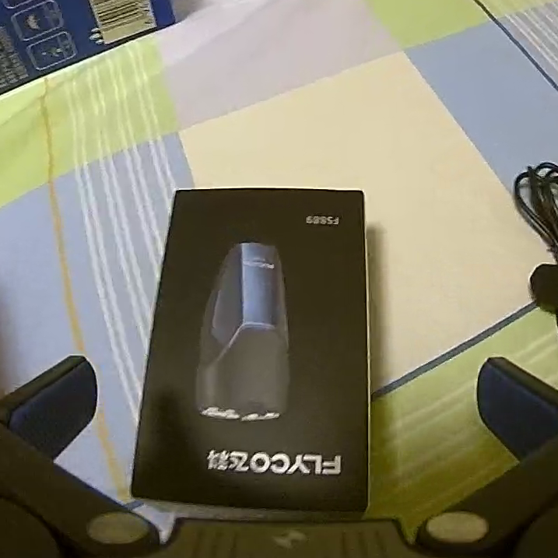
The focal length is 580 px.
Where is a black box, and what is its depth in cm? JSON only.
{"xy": [254, 415], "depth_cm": 18.6}
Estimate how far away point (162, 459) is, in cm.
17.9
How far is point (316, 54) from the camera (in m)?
0.34
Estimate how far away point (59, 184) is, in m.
0.30
